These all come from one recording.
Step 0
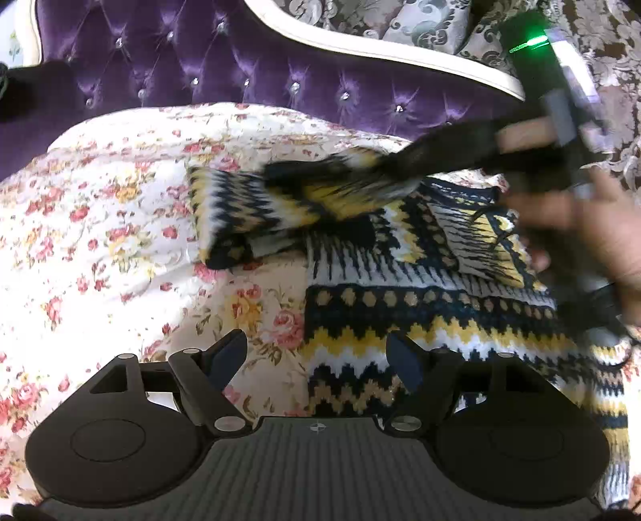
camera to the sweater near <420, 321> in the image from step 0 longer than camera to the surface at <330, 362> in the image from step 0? yes
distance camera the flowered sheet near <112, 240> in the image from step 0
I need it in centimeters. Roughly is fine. about 20 cm
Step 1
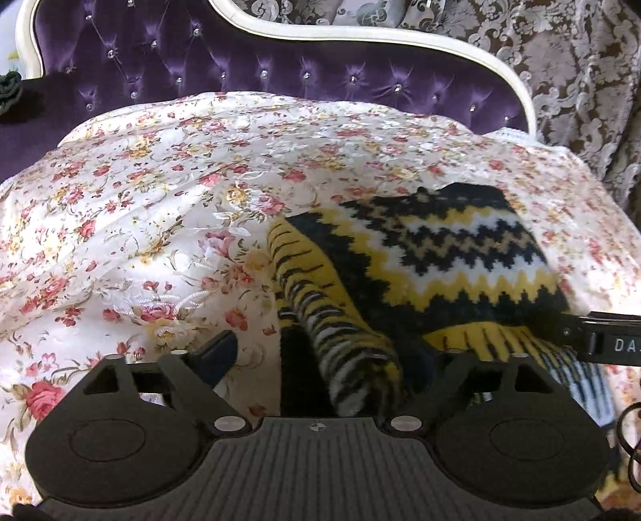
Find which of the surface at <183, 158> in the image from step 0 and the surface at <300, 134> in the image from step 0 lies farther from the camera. the surface at <300, 134> in the image from step 0
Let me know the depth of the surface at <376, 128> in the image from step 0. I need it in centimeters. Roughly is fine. about 48 cm
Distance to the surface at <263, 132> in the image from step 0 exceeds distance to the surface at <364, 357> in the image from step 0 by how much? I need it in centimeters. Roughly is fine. about 21 cm
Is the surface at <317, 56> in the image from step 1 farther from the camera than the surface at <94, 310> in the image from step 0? yes
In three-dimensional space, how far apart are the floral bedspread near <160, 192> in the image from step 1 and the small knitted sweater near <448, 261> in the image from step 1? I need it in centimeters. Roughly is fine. about 26 cm
